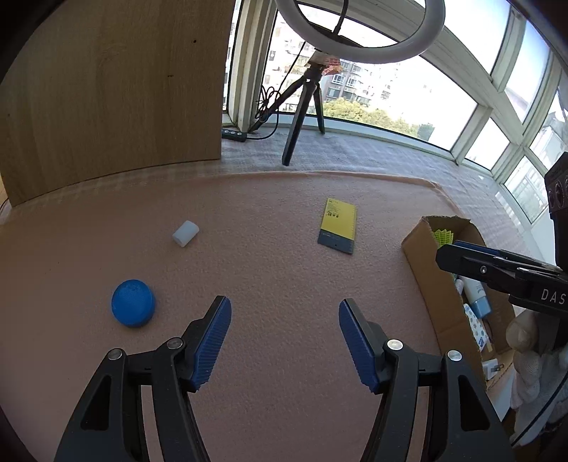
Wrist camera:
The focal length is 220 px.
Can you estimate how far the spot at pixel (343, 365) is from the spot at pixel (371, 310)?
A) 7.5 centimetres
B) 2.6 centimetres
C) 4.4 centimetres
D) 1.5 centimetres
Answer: A)
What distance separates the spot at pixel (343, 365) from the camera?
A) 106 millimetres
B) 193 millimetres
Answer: B)
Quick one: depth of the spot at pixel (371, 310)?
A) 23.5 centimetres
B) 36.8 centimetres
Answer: A)
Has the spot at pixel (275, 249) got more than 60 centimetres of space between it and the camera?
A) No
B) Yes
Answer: A)
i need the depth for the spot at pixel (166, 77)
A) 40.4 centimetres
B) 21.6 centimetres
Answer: B)
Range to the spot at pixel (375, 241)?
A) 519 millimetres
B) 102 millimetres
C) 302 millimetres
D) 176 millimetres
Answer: C)
